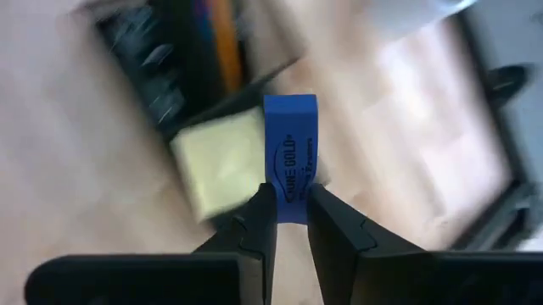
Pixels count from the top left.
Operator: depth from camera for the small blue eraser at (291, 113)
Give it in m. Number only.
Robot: 0.097
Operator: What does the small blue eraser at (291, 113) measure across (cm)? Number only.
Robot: 1.9
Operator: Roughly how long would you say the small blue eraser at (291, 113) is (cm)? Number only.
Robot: 4.7
